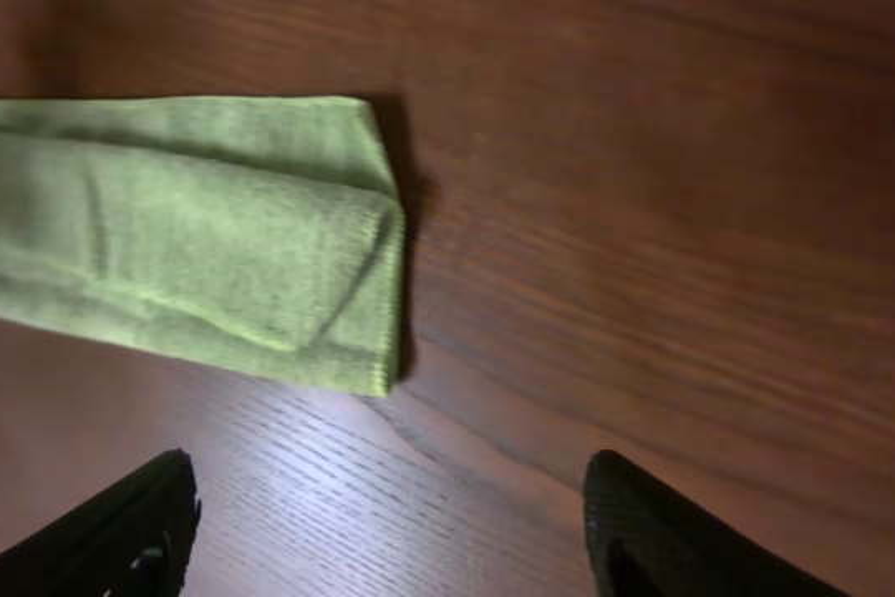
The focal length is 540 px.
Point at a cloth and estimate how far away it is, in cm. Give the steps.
Location: (173, 226)
Endpoints: (135, 347), (145, 100)
Apparent size = sqrt((145 - 135)^2 + (347 - 100)^2) = 247 px
Actual size: about 12.5 cm
Distance from the camera = focal length * actual size / apparent size = 540 * 12.5 / 247 = 27.3 cm
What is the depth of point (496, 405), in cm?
22.1
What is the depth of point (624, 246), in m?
0.200
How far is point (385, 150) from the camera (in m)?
0.230
